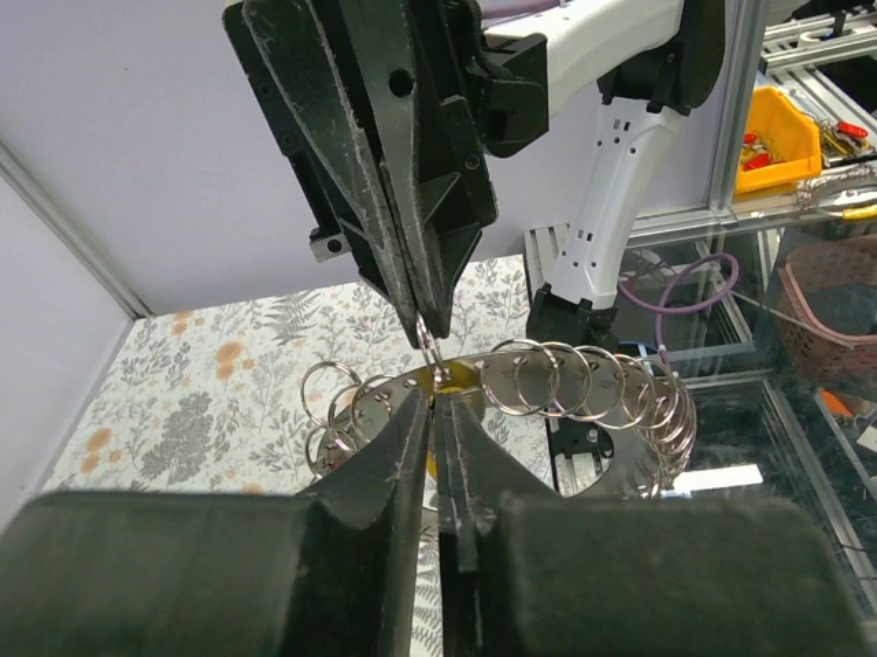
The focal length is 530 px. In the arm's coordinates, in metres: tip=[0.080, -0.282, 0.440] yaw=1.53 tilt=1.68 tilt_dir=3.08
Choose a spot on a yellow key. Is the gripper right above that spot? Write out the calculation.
Yellow key: at (452, 379)
Going straight down, the gripper lands: below the image
Gap right in the image ≈ 0.007 m
Gap up in the image ≈ 0.010 m
Image right, in the arm's axes = (cos(yaw), sin(yaw)) = (cos(1.53), sin(1.53)) = (0.041, 0.999)
Image up, in the arm's axes = (-sin(yaw), cos(yaw)) = (-0.999, 0.041)
Move = gap right × image right + gap up × image up = 0.007 × (0.041, 0.999) + 0.010 × (-0.999, 0.041) = (-0.010, 0.007) m
Target = tip + move = (0.080, -0.282) + (-0.010, 0.007) = (0.070, -0.275) m
Length of the move = √((-0.010)² + 0.007²) = 0.012 m
Lined up (within 0.02 m)? 0.012 < 0.02, so yes
